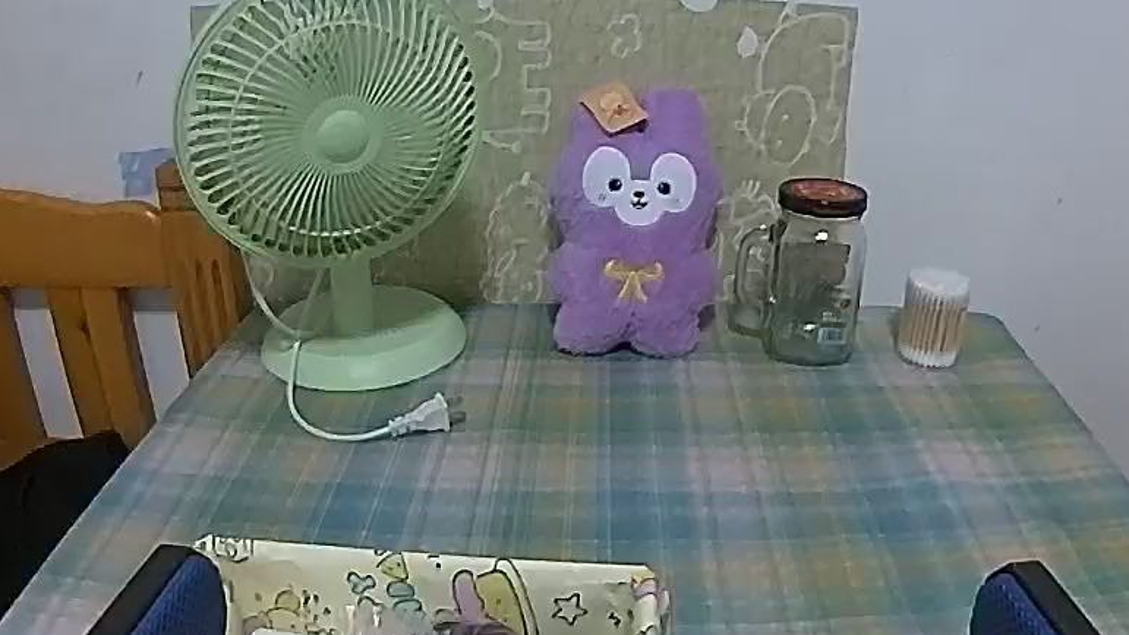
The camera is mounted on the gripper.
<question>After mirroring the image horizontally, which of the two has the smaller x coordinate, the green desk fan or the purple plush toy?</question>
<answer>the purple plush toy</answer>
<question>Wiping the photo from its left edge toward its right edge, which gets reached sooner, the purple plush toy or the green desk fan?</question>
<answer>the green desk fan</answer>
